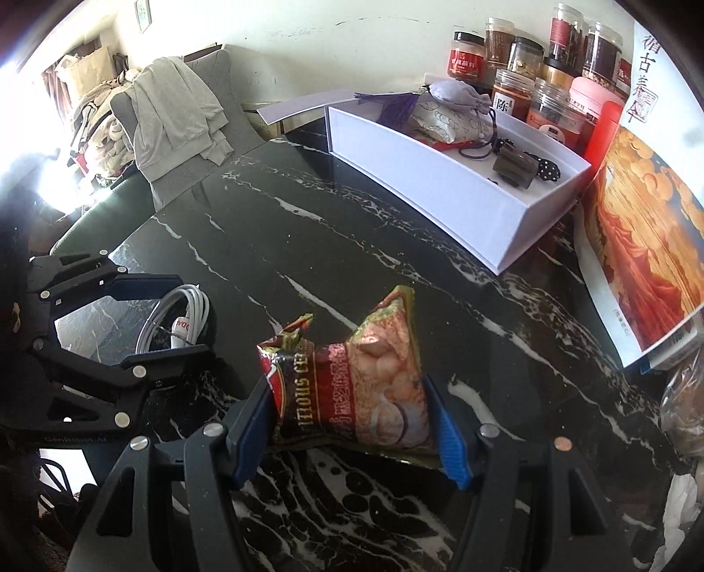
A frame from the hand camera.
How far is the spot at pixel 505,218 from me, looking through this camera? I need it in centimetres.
14.2 centimetres, roughly.
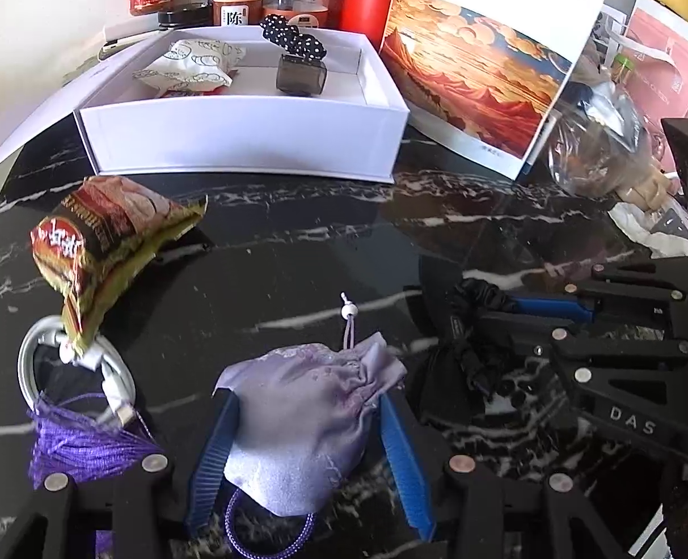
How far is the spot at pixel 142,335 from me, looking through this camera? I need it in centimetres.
14.8 centimetres, roughly.
